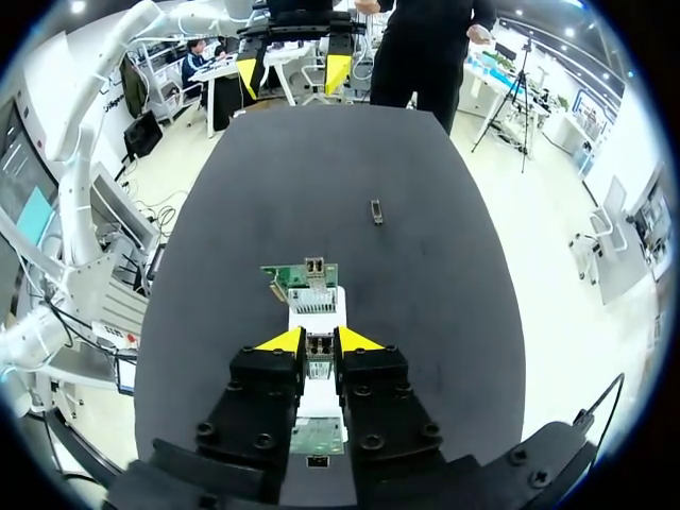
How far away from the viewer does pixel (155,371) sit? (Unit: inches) 10.0
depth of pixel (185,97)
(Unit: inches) 73.8
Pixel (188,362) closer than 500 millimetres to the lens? Yes
